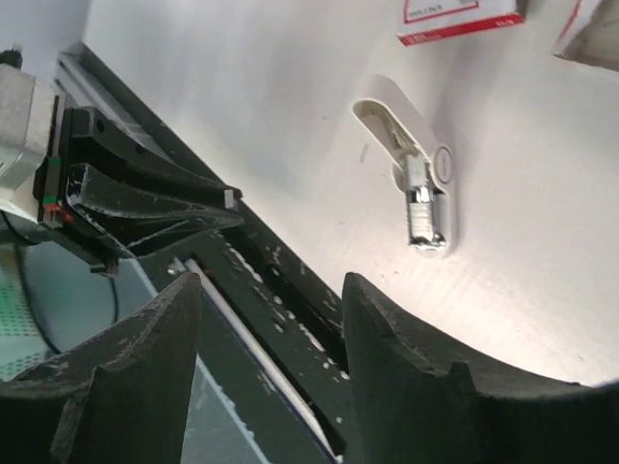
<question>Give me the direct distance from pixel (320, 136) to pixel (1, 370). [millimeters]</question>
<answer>574 mm</answer>
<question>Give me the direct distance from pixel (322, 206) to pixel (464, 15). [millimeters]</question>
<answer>151 mm</answer>
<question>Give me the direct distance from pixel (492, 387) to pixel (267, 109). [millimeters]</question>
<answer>339 mm</answer>
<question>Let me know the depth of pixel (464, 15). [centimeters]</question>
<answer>24.5 cm</answer>
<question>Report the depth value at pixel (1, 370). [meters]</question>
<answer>0.607 m</answer>
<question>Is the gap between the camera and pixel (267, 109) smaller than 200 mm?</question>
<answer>no</answer>
